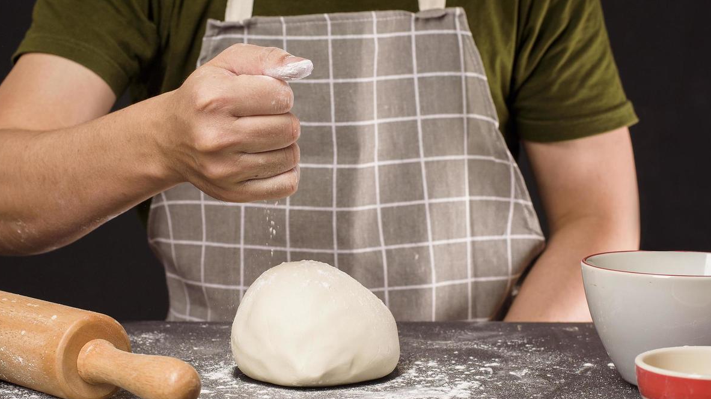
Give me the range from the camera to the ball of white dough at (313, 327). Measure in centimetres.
roughly 108.7 centimetres
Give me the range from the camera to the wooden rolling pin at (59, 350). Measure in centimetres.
roughly 103.3 centimetres
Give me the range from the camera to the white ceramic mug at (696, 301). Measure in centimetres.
roughly 102.4 centimetres
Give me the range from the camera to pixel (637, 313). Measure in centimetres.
roughly 104.4 centimetres
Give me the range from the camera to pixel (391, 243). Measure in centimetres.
roughly 154.3 centimetres
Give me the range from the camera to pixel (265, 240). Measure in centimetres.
roughly 152.5 centimetres
